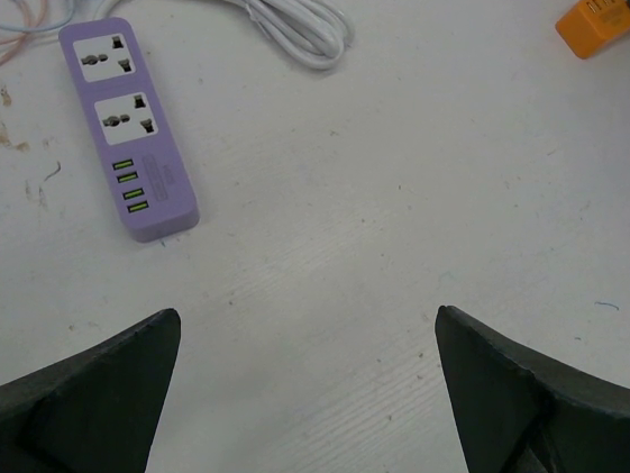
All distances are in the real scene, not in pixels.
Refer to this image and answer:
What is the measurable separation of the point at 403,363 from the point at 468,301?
7.4 cm

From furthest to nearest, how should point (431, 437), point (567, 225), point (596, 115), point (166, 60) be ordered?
1. point (596, 115)
2. point (567, 225)
3. point (166, 60)
4. point (431, 437)

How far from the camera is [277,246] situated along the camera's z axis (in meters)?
0.325

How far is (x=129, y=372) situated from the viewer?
0.111m

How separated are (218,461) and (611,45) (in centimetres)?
54.0

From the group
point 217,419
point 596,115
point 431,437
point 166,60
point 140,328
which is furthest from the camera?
point 596,115

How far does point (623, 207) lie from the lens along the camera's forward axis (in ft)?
1.296

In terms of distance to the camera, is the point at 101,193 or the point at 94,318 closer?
the point at 94,318

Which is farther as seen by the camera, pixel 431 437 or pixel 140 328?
pixel 431 437

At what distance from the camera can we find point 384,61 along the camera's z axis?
0.389m

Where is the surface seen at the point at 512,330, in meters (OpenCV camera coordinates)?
(0.158, 0.075, 0.341)

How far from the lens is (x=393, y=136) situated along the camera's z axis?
36.9cm

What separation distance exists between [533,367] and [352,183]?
10.68 inches

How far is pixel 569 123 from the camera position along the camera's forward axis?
1.344 ft

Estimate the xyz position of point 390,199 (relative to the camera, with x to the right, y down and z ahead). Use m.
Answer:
(0.061, -0.030, 0.353)

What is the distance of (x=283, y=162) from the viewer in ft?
1.131

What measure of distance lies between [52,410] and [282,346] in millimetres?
232

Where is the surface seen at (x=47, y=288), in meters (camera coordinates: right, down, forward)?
(-0.174, 0.034, 0.290)

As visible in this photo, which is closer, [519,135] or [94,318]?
[94,318]

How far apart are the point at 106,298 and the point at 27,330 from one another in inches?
1.92

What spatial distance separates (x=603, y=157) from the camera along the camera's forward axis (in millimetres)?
406

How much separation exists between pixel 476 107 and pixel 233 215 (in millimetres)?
242

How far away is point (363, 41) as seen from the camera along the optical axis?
0.391 m
